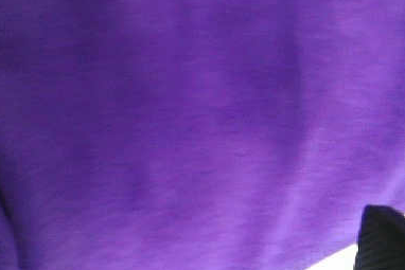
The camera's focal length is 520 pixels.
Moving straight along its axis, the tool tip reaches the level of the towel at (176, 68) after 1.5 centimeters.
